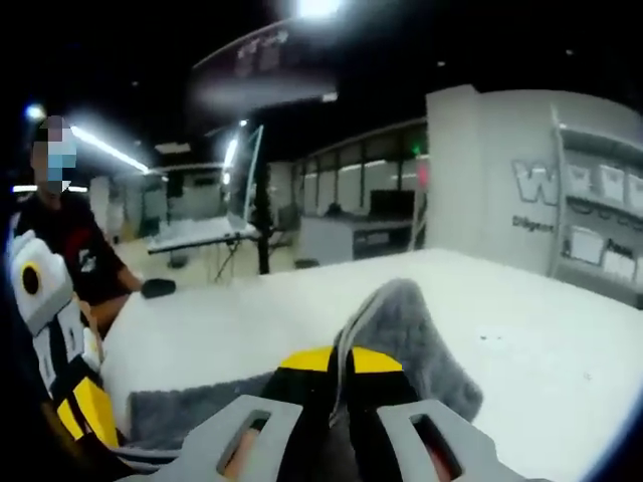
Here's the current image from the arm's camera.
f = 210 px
How much deeper does the surface at (472, 213) sit in the image than the surface at (468, 333)? A rough figure will do. Answer in a sentence.
=> Taking the surface at (468, 333) as the reference, the surface at (472, 213) is farther away by 175 cm.
hey which is further back, the surface at (157, 306) or the surface at (207, 295)
Answer in a sentence.
=> Out of the surface at (157, 306) and the surface at (207, 295), the one further from the camera is the surface at (207, 295).
Looking at this photo, is the surface at (404, 228) farther from the camera than the surface at (196, 241)? (Y/N)
=> Y
From the camera's point of view, is the surface at (253, 133) more than 20 cm away? (Y/N)
=> Y
Any idea how far the surface at (207, 295) is from the surface at (468, 333)? A rough figure will do. Answer in a sentence.
=> Measured in 3D, the distance from the surface at (207, 295) to the surface at (468, 333) is 51 cm.
